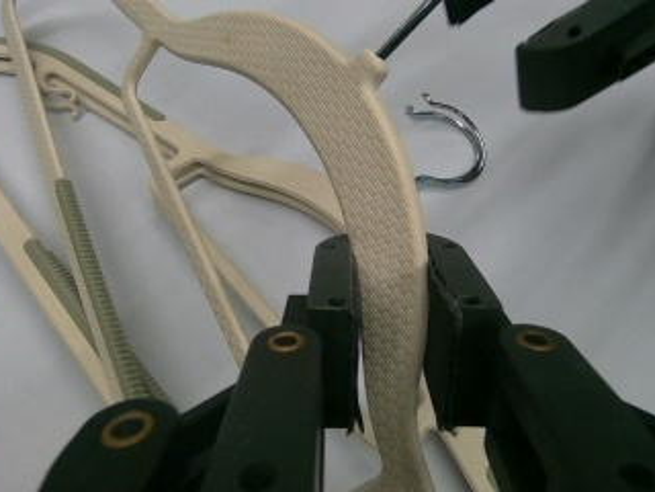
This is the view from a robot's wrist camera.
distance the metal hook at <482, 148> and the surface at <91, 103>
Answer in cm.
20.2

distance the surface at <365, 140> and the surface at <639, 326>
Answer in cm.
17.7

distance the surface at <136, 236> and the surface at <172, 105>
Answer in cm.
7.8

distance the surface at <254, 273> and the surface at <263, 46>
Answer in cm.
10.8

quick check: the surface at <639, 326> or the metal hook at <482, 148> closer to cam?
surface at <639, 326>

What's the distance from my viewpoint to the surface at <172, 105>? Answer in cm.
23.0

